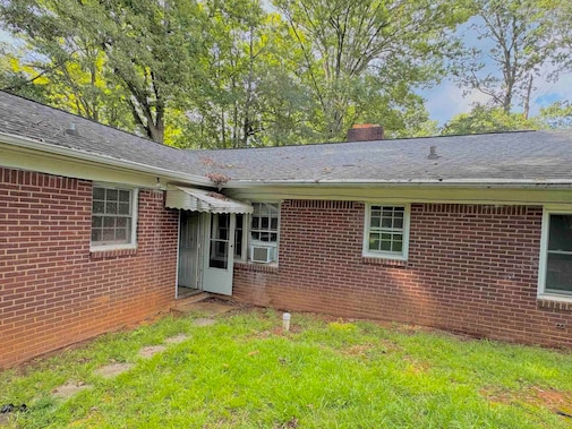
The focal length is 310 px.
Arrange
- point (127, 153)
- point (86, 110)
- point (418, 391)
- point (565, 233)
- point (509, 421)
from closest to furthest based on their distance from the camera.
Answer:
point (509, 421) < point (418, 391) < point (565, 233) < point (127, 153) < point (86, 110)

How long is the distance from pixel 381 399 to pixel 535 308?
3.73 metres

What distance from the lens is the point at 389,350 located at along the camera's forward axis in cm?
463

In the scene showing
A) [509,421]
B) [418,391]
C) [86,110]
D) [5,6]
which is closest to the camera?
[509,421]

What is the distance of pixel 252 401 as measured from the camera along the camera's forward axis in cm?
318

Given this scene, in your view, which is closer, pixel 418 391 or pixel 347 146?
pixel 418 391

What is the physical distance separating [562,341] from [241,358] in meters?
5.16

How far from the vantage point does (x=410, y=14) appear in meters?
19.1

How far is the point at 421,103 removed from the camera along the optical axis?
64.7ft

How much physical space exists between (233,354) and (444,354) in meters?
3.04

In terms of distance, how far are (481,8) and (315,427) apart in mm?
25812

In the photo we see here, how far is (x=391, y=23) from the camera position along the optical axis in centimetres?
1951

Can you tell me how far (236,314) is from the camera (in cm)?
653

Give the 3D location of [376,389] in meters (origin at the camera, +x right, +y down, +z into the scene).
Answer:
(1.01, 1.94, 3.36)

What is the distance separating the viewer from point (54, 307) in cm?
461

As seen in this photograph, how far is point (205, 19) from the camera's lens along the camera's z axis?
18866mm

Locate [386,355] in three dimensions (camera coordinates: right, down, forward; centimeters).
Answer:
(147, 205, 441)

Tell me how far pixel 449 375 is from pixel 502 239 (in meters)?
2.79

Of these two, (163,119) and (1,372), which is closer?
(1,372)

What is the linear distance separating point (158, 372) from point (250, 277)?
3759 millimetres

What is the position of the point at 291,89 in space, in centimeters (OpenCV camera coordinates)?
(38, -725, 1862)

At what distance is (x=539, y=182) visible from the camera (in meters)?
4.59

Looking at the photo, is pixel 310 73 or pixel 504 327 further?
pixel 310 73
